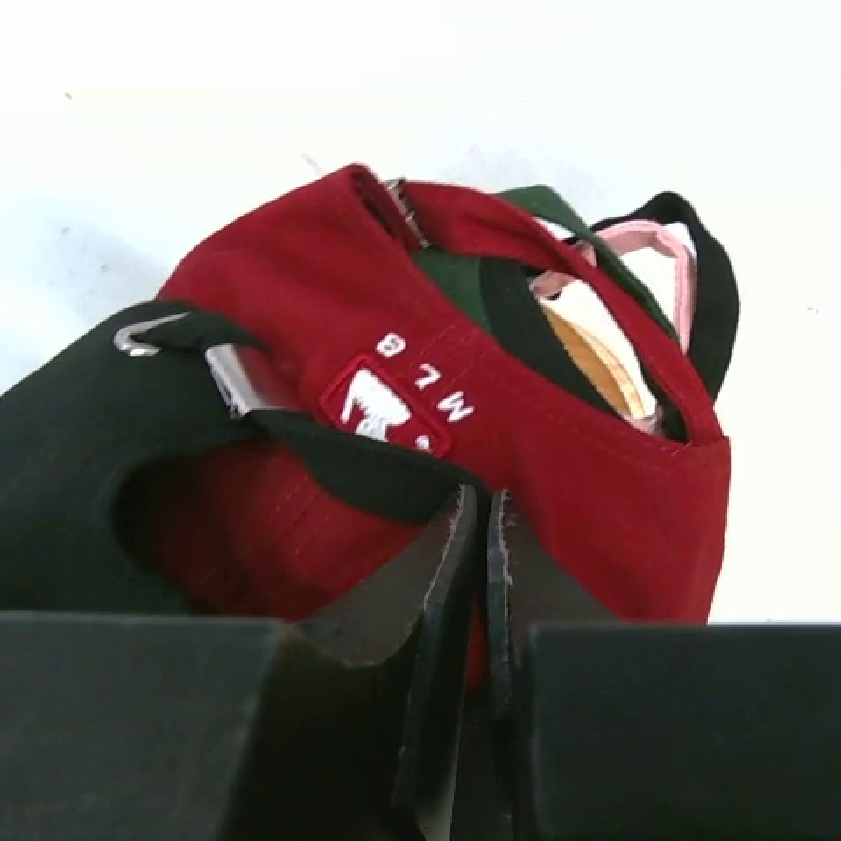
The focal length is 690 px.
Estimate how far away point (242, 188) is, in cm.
40.1
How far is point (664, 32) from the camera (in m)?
0.37
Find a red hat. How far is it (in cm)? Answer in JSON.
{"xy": [384, 360], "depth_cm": 15.7}
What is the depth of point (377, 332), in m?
0.16
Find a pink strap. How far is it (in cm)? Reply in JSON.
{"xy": [635, 235], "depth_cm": 19.1}
